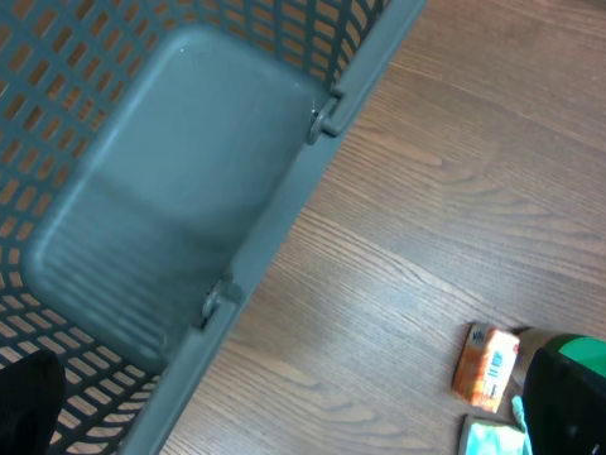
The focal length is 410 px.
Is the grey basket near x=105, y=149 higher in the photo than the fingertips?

Yes.

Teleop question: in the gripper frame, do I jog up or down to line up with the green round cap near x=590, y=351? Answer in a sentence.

The gripper should go down.

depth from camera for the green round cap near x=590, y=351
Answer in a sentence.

Its depth is about 34.9 centimetres.

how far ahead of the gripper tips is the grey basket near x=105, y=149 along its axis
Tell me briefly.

Roughly 38.5 centimetres.

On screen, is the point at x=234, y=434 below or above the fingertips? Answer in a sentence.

In the image, the point at x=234, y=434 is below the fingertips.

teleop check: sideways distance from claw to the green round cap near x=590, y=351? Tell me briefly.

Around 26.5 centimetres right.

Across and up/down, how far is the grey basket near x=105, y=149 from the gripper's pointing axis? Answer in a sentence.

Shift 20.1 centimetres left and 5.1 centimetres down.

